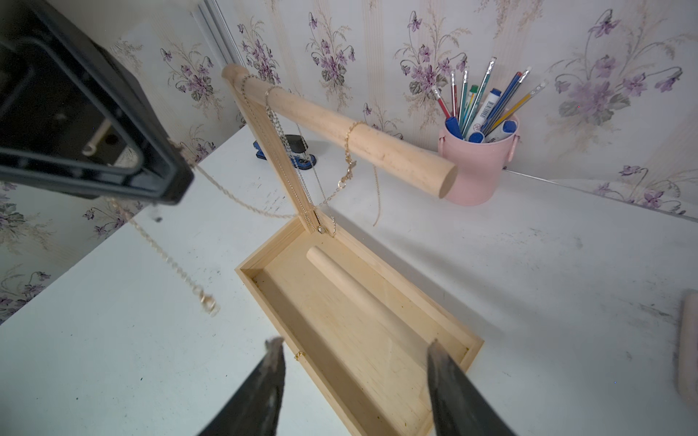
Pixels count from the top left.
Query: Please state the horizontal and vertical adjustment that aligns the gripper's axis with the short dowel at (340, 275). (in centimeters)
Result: Left by 1.0 cm / down by 4.5 cm.
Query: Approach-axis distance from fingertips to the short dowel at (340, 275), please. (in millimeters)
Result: 100 mm.
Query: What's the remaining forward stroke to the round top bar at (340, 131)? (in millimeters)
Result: 98 mm.
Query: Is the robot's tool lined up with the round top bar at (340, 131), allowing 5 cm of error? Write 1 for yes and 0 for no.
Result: 0
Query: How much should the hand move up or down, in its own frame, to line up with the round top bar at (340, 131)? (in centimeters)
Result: Up by 6.4 cm.
